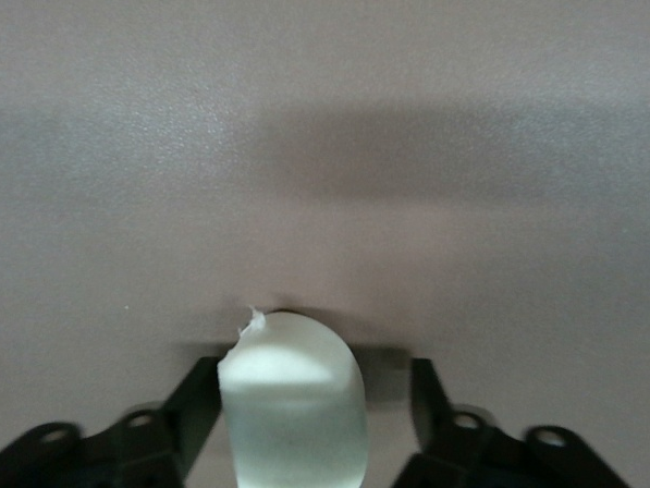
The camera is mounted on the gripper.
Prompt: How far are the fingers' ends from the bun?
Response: 4.2 cm

